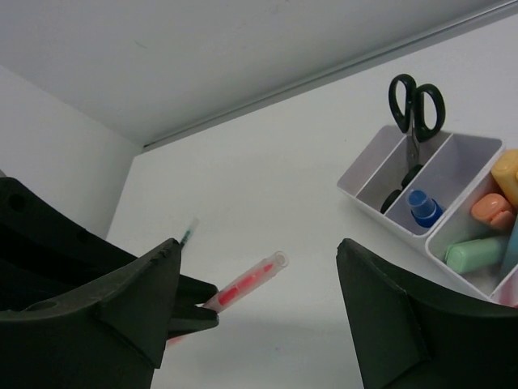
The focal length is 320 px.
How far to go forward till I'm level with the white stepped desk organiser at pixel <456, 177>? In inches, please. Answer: Approximately 4.7 inches.
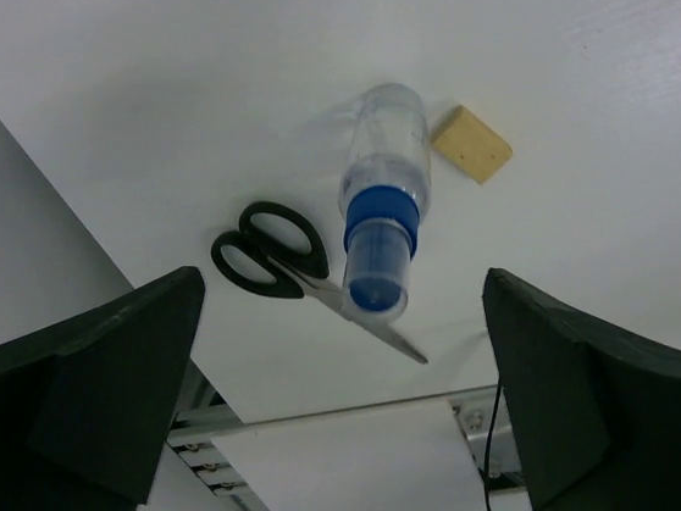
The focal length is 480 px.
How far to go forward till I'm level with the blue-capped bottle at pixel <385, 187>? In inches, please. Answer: Approximately 0.7 inches.
